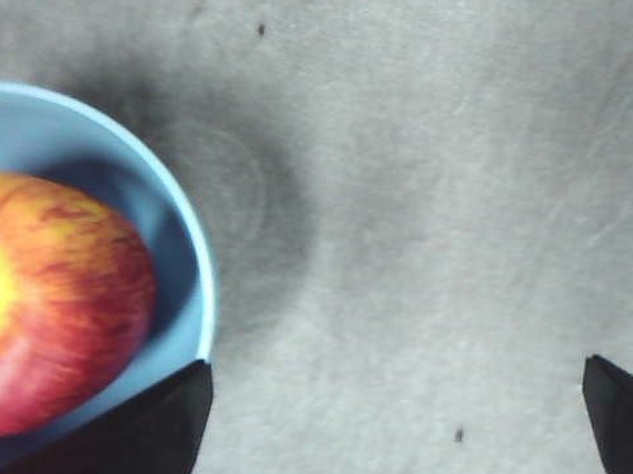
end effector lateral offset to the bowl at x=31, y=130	Left by 10.9 cm
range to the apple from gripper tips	9.0 cm
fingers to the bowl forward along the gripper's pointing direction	6.9 cm
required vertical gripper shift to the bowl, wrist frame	Up by 3.8 cm
